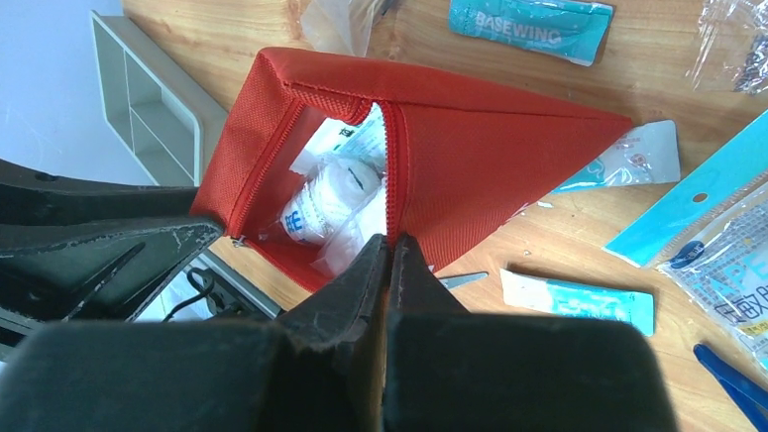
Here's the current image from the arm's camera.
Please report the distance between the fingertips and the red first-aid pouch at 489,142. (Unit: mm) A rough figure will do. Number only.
50
